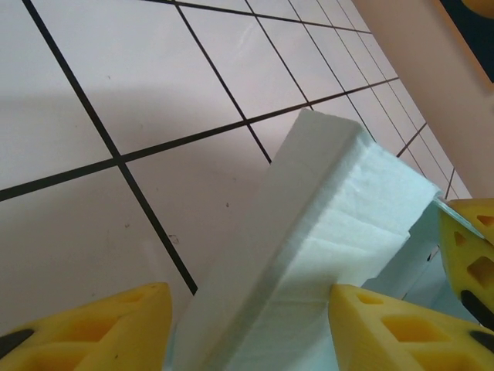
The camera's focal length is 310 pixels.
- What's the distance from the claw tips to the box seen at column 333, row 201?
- 4.1 centimetres
